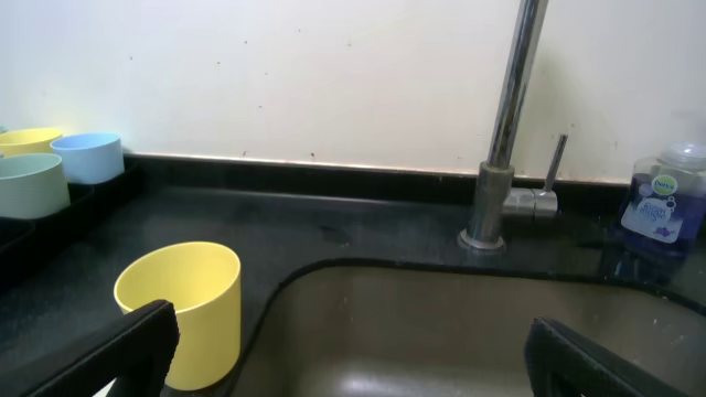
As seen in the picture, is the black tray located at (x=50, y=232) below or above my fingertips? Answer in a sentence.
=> The black tray located at (x=50, y=232) appears above the fingertips in the picture.
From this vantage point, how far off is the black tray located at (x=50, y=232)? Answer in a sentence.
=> From the lens, the black tray is about 15.0 in away.
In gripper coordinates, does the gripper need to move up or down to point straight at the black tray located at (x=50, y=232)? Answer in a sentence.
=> For pointing at the black tray located at (x=50, y=232), the required vertical shift in gripper coordinates is down.
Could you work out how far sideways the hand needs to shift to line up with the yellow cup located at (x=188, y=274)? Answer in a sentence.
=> The lateral move that lines the hand up with the yellow cup located at (x=188, y=274) is 5.1 in to the left.
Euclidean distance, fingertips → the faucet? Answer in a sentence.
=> The gap from the gripper tips to the faucet is around 13.8 in.
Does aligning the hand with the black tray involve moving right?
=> no
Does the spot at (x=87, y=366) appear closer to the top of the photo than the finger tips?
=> No.
